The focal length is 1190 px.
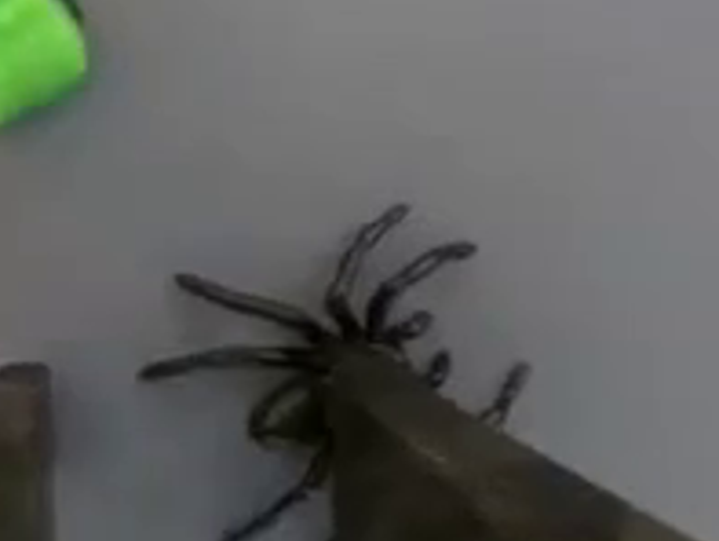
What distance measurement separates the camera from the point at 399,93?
0.352ft

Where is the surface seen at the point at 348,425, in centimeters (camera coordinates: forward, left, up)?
(10.1, 0.1, -1.3)

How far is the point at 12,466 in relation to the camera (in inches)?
3.14

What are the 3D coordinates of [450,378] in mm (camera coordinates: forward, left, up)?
(112, -7, -10)

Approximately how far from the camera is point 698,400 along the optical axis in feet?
0.389

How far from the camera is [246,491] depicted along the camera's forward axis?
4.29 inches

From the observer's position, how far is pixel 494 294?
0.367 ft

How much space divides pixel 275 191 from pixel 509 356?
26mm

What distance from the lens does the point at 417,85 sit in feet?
0.353

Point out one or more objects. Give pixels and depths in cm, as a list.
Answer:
- black spider [326,356]: 10.8 cm

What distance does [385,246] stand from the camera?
109mm

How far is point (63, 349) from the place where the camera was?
10.3 centimetres

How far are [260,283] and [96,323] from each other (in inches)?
0.59

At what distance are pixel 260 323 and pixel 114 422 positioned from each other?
16mm
